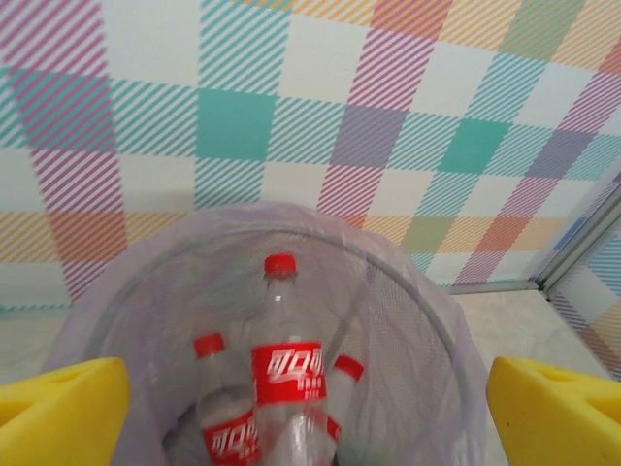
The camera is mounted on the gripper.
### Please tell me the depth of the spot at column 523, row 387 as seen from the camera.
3.1 inches

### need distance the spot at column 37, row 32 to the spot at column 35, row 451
15.9 inches

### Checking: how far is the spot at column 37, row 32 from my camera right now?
13.4 inches

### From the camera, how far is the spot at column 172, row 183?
18.9 inches

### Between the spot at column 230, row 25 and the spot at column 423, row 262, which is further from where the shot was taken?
The spot at column 423, row 262

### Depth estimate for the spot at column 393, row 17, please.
16.1 inches

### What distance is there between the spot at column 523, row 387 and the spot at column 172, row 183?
18.3 inches

